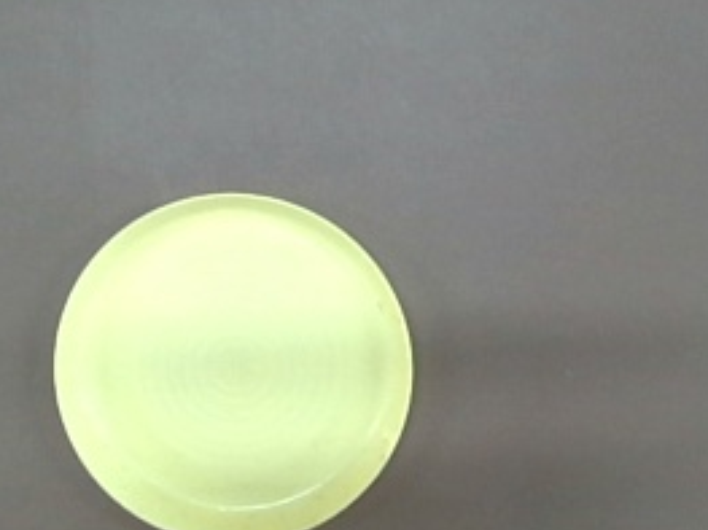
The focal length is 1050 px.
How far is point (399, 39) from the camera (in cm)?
53.8
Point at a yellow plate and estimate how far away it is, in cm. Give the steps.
Pixel: (232, 340)
Edge pixels: (55, 368), (410, 368)
Span in the image = 410 - 55 = 355 px
Physical span: about 18.6 cm
Depth = focal length * physical span / span in the image = 1050 * 18.6 / 355 = 55.0 cm
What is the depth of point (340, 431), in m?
0.557
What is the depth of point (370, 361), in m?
0.554
